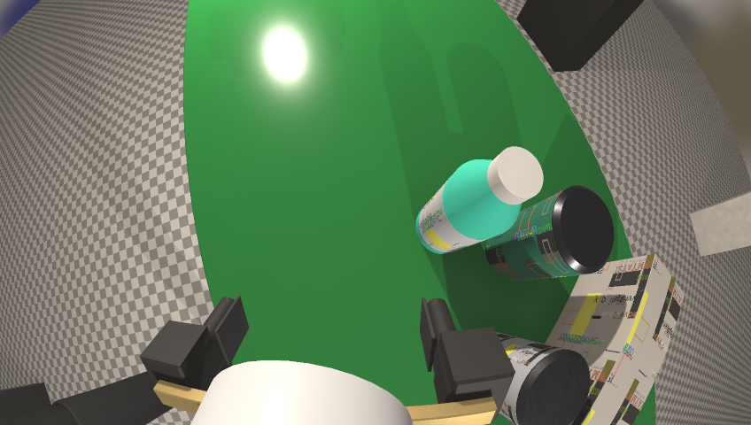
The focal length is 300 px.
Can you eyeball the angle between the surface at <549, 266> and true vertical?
Approximately 0°.
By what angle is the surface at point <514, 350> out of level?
Approximately 90°.
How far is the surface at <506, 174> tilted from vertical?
Approximately 90°.
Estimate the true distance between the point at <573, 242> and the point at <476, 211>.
Approximately 0.077 metres.
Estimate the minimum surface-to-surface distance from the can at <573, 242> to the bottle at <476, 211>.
Approximately 0.021 metres.
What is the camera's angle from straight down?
Approximately 15°.
